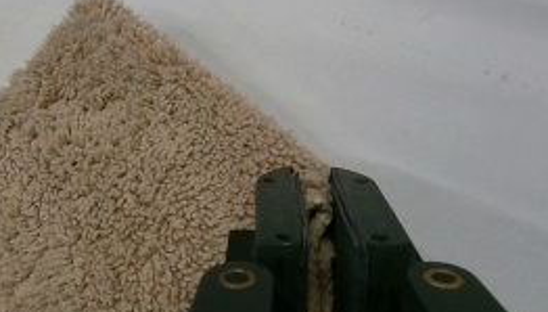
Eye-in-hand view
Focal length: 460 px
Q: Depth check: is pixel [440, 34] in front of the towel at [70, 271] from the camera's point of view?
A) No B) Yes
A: A)
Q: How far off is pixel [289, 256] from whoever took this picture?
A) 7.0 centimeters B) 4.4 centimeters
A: A)
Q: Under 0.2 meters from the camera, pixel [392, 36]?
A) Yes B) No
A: A)
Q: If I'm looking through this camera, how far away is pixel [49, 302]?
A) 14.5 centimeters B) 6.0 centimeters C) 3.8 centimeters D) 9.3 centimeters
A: D)
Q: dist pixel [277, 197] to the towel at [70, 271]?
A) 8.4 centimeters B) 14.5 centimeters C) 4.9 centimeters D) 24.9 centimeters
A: C)
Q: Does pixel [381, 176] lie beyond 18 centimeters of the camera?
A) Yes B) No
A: B)
